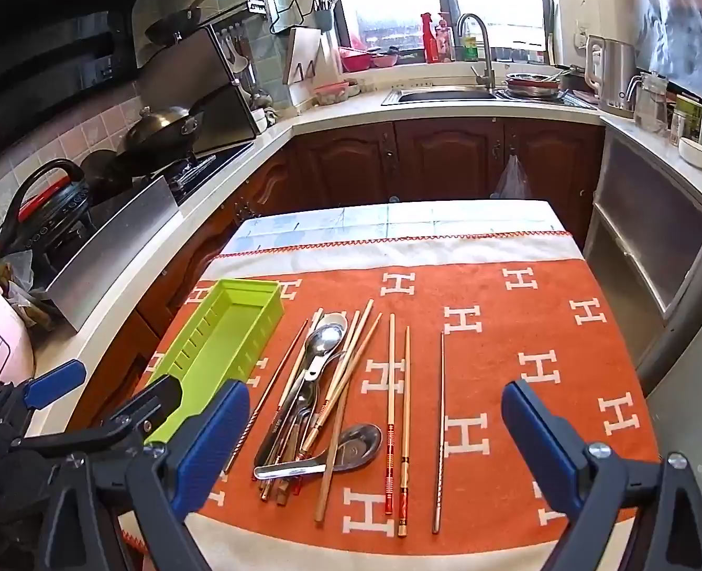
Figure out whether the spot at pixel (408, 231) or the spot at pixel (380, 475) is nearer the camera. Pretty sure it's the spot at pixel (380, 475).
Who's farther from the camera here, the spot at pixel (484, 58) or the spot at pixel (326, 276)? I'd go with the spot at pixel (484, 58).
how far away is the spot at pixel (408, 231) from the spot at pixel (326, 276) That's roughly 6.6 in.
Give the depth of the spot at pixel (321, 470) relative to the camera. Somewhere near 10.4 in.
